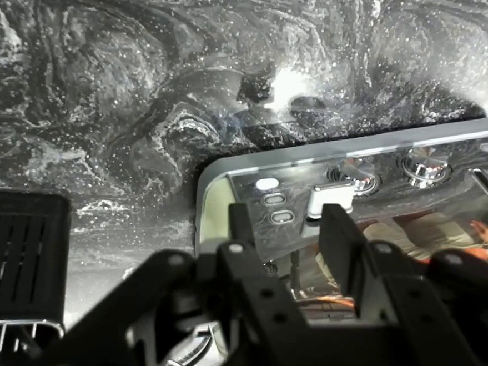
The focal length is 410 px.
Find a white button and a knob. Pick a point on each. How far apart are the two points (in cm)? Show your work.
White button: pixel (267, 184), depth ≈ 29.8 cm
Knob: pixel (356, 169), depth ≈ 29.2 cm
Difference across the image ≈ 6.4 cm
Depth difference = 29.8 − 29.2 = 0.6 cm
Straight-line distance = √(difference across the image² + depth difference²) = √(6.4² + 0.6²) = 6.4 cm
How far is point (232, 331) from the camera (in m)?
0.111
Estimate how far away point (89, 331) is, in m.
0.090
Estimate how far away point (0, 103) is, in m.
0.264
